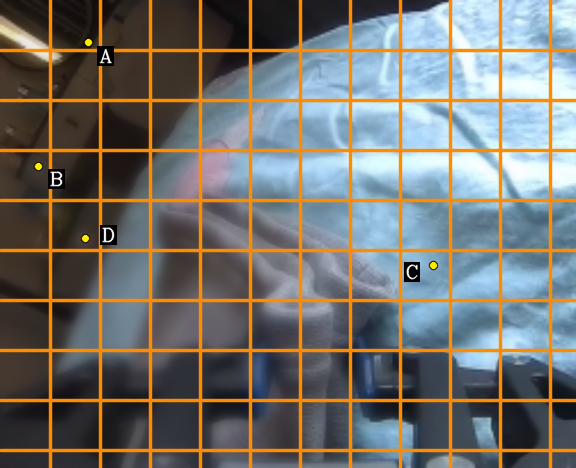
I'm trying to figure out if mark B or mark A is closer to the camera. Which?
In this photo, of mark B and mark A, the one closer to the camera is mark B.
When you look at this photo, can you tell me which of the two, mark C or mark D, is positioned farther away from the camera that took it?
Of mark C and mark D, the one with the larger depth is mark D.
